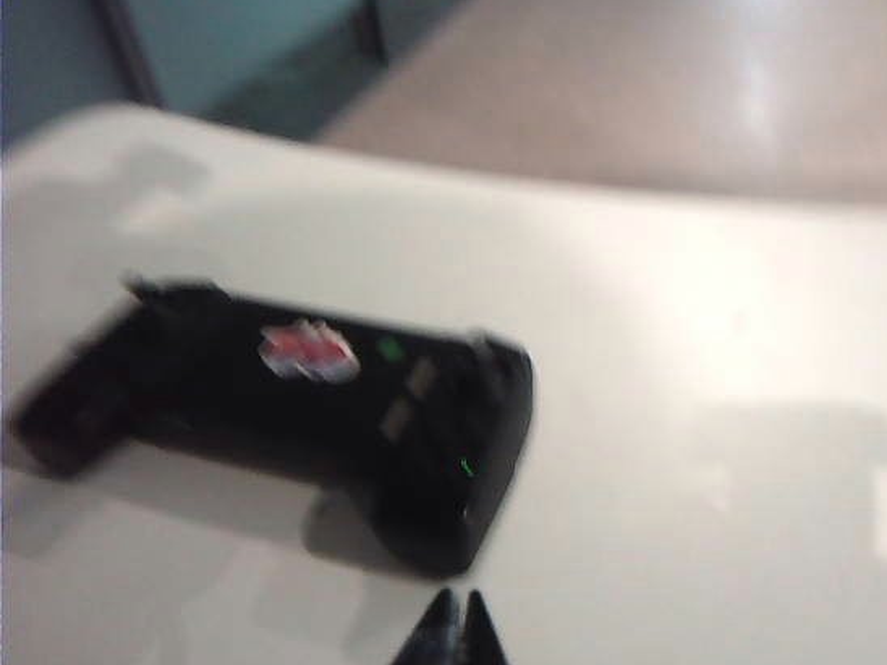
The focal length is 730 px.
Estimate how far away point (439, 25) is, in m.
2.679
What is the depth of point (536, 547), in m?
0.297
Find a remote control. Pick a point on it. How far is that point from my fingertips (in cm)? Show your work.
Where the fingertips would meet: at (458, 601), depth ≈ 9.6 cm
Remote control: at (309, 398), depth ≈ 32.7 cm
Forward = object depth − fingertip depth = 32.7 − 9.6 = 23.1 cm
Right of the fingertips ≈ -8.8 cm
Down from the fingertips ≈ 0.0 cm
Total distance = √(forward² + right² + down²) = √(23.1² + (-8.8)² + 0.0²) = 24.7 cm
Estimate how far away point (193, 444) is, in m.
0.340
